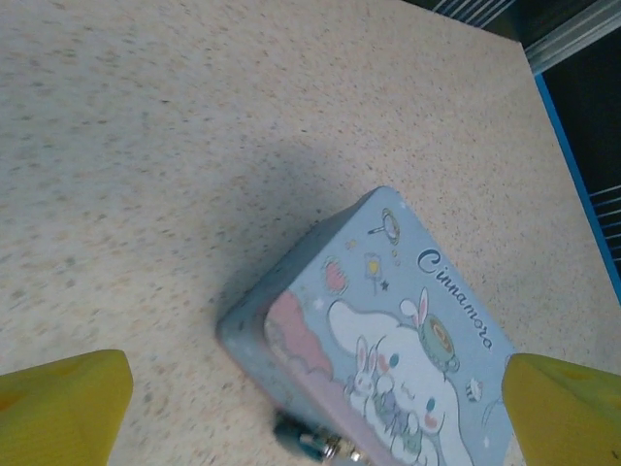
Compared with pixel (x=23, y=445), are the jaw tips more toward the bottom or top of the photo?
top
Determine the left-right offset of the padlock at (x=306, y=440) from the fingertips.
left 0.2 in
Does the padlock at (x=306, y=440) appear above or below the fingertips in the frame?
below
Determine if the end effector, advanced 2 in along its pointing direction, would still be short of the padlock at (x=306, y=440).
yep
